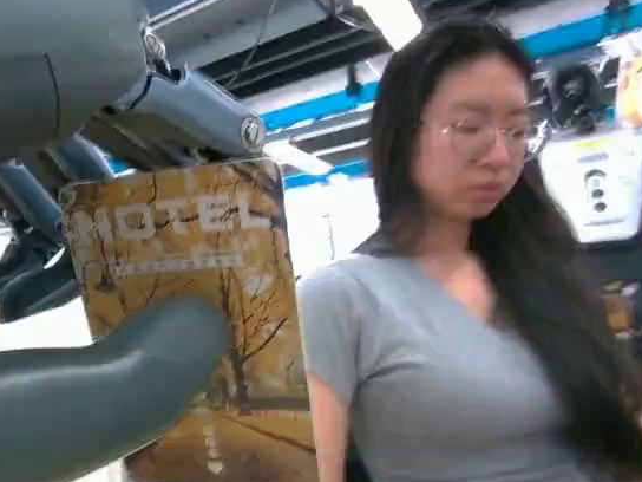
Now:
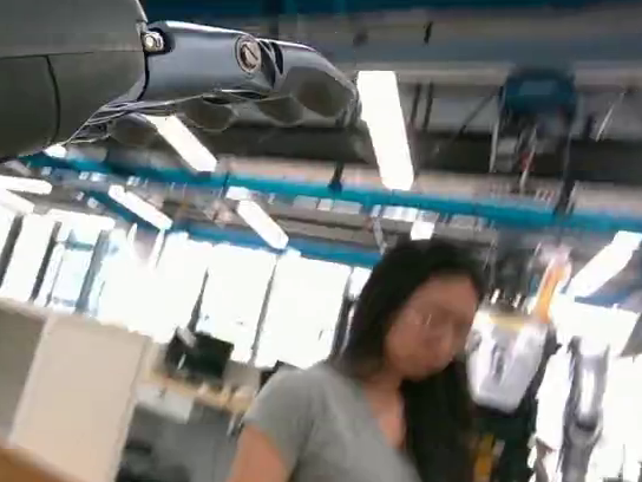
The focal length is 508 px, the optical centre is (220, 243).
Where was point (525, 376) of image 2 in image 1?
[634, 193]
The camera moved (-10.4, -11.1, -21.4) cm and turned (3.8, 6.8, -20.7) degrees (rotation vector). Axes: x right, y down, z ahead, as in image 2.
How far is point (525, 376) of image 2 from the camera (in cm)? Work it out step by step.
In image 1: (634, 193)
Lens distortion: too large to triangulate
Depth: about 177.2 cm
